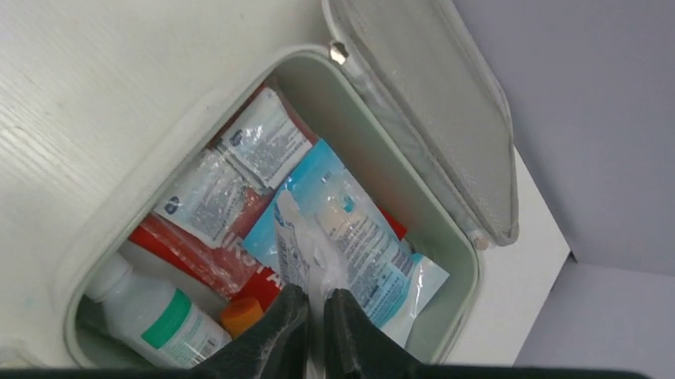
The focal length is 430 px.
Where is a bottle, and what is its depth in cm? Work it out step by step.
Pixel: (154, 318)
Endpoints: (133, 349), (176, 289)
Span in pixels = sqrt((176 - 133)**2 + (349 - 289)**2) = 74 px
Physical span ~ 4.1 cm
Depth = focal length * physical span / span in pixels = 430 * 4.1 / 74 = 23.8 cm
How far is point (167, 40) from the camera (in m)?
0.281
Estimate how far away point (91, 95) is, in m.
0.260
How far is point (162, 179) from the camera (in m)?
0.210
